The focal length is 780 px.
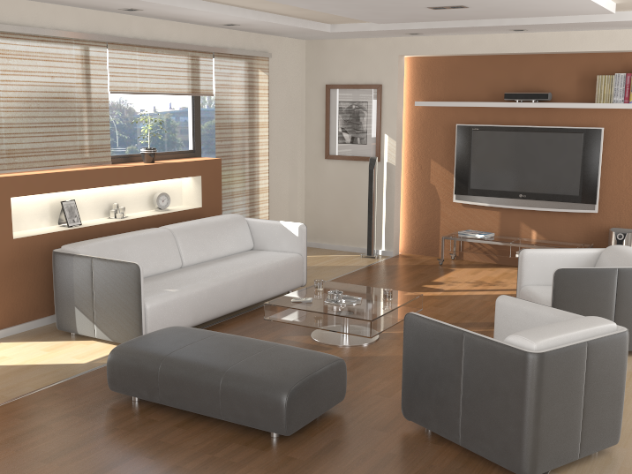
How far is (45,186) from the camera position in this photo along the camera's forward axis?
6.18 m

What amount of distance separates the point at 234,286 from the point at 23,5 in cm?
268

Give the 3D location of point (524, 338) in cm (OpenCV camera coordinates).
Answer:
(98, 48, 365)

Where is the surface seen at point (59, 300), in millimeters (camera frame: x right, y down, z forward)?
(-1926, 478, 5914)

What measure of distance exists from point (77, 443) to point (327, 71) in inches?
244

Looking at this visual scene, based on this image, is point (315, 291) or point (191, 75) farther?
point (191, 75)

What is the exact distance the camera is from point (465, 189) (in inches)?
347

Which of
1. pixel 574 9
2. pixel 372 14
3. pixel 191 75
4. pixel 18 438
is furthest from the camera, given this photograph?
pixel 191 75

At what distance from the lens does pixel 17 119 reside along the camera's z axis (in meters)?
6.00

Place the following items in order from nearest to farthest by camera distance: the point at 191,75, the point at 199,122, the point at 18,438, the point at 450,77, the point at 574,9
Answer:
the point at 18,438 < the point at 574,9 < the point at 191,75 < the point at 199,122 < the point at 450,77

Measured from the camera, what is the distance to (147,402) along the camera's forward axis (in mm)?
4672

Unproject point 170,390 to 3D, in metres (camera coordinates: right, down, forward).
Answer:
(-0.82, 0.86, 4.40)

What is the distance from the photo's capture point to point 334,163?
9.46 meters

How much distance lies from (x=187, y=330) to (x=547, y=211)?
491 cm

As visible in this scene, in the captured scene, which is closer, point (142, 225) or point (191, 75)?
point (142, 225)

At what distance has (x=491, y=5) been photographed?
5.93 meters

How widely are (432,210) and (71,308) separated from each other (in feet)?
15.3

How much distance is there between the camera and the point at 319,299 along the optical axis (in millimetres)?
5946

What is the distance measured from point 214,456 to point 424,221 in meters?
5.71

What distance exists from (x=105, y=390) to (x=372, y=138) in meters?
5.15

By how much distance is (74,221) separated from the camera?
658 centimetres

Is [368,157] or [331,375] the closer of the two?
[331,375]

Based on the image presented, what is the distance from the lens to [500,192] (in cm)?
862
